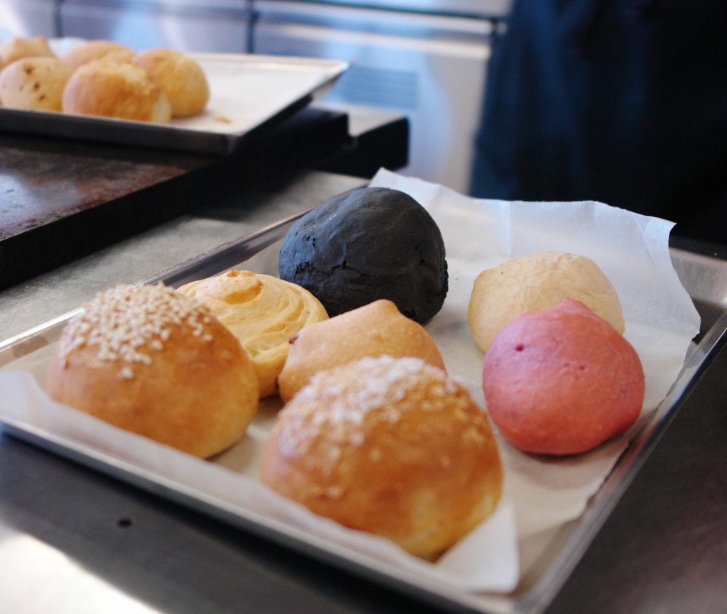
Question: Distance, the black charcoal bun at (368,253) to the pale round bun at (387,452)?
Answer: 19.7 cm.

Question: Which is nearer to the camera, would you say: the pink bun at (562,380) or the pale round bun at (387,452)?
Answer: The pale round bun.

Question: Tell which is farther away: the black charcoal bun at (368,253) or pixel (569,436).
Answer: The black charcoal bun at (368,253).

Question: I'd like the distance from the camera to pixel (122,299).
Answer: 47.4 cm.

